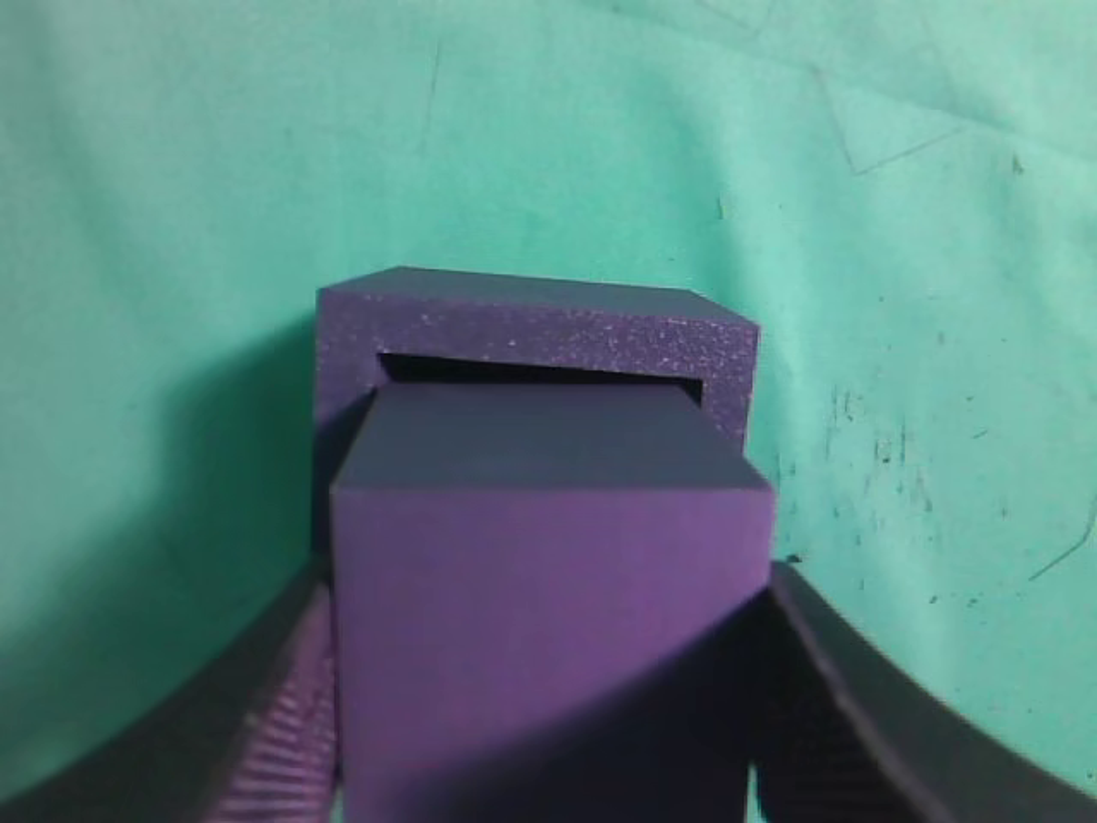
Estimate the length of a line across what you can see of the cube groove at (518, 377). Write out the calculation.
Physical size ≈ 6.0 cm
Opposite edges: (385, 367), (701, 391)
Size in the image = √((701 - 385)² + (391 - 367)²) = 317 px
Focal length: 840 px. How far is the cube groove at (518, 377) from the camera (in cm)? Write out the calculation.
Depth = focal length × physical size / size in the image = 840 × 6.0 / 317 = 15.9 cm
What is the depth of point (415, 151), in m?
0.226
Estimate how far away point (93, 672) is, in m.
0.252
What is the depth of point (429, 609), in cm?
10.5
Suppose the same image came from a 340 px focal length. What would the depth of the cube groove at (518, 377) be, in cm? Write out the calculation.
Depth = focal length × physical size / size in the image = 340 × 6.0 / 317 = 6.4 cm
